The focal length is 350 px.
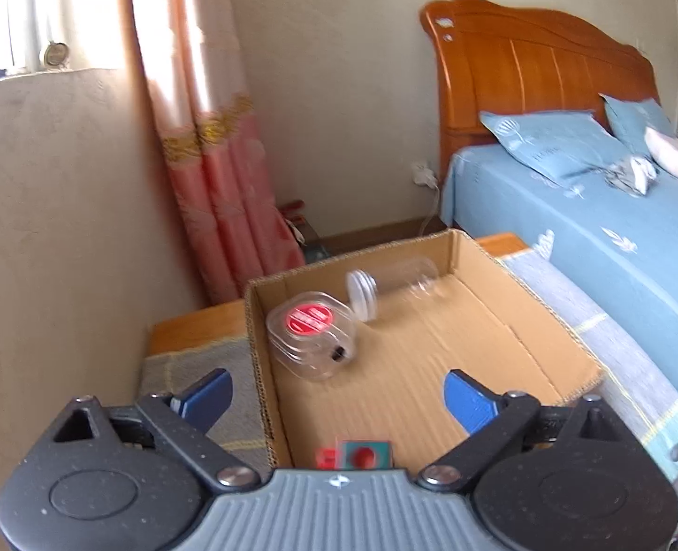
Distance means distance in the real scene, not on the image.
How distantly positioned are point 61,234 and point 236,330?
23.3 centimetres

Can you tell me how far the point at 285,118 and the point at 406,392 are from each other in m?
1.168

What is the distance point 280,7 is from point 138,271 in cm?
108.5

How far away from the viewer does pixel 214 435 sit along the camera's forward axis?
284 millimetres

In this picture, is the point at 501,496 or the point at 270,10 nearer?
the point at 501,496

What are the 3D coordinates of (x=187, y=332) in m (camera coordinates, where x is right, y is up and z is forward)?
(-0.193, -0.072, 0.413)

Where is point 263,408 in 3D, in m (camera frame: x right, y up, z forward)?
(-0.053, -0.093, 0.231)

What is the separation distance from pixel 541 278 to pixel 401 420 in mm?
296

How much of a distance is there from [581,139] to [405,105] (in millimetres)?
739

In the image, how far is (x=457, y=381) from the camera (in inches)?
4.94

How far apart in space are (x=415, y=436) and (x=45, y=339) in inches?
12.33

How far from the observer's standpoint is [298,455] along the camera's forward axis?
0.833 feet

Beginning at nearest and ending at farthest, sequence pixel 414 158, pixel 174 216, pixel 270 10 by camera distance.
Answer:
pixel 174 216 < pixel 270 10 < pixel 414 158

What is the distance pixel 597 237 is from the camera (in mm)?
680

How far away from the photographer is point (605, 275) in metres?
0.651

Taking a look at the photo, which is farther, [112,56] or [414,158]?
[414,158]

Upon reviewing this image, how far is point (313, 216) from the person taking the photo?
4.762 ft

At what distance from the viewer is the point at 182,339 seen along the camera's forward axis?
15.88 inches

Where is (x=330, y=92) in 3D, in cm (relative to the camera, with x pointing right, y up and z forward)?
(-3.3, 68.8, 118.8)

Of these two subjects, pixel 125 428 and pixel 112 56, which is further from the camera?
pixel 112 56

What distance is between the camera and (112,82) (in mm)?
400

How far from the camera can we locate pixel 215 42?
55.4cm

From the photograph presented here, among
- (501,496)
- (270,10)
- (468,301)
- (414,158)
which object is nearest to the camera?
(501,496)
